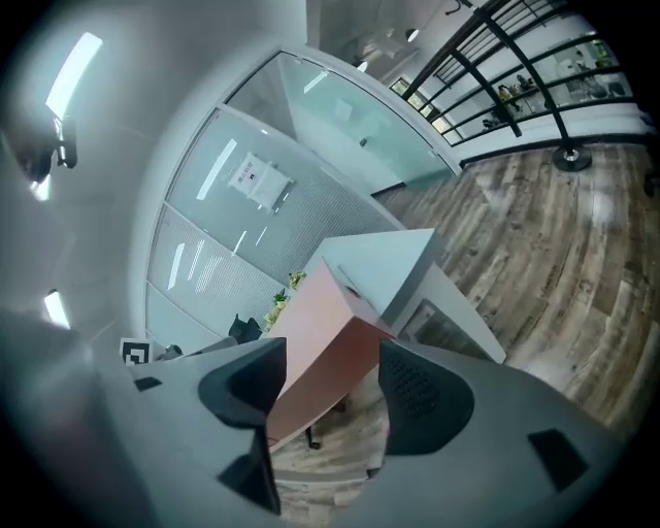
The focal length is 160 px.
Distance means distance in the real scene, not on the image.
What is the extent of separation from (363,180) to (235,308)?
3189 mm

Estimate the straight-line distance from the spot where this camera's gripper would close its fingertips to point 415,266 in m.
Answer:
0.14

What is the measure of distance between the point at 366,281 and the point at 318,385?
17.0 centimetres

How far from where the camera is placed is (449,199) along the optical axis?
121.3cm

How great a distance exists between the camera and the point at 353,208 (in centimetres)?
133.5

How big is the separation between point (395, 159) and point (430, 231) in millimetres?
2236

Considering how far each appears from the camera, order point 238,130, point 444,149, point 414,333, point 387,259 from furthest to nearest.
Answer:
point 444,149
point 238,130
point 414,333
point 387,259

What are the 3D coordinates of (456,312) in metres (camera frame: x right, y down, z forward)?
(0.232, 0.090, 0.229)

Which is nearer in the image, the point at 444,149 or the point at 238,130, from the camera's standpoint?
the point at 238,130

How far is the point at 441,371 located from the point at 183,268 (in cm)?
210.2

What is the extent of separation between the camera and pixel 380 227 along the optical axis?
139.3 centimetres

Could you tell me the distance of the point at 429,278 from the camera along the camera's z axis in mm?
208

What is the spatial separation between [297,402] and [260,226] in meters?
1.40

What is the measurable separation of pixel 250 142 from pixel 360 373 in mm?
1676

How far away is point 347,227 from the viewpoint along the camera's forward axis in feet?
4.52

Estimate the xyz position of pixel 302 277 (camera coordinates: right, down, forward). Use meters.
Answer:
(-0.110, 0.062, 0.661)

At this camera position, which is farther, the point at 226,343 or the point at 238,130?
the point at 238,130

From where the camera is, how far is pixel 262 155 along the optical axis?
1.14m

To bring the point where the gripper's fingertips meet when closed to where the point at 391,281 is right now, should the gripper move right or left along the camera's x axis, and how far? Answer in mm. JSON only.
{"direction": "right", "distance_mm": 90}

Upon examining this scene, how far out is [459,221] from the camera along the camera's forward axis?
39.21 inches

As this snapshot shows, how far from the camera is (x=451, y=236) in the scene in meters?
1.01

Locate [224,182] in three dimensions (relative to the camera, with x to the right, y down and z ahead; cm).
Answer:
(-94.2, -73.9, 116.5)

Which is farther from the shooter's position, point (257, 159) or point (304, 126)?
point (304, 126)

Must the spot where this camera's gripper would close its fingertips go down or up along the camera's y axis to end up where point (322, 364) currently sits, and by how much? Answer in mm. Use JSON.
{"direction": "down", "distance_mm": 38}

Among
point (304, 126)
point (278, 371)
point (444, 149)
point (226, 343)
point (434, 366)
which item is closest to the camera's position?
point (434, 366)

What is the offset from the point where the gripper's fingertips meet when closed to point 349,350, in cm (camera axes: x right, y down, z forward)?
(2.5, 2.3, 1.9)

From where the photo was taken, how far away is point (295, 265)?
1.44 m
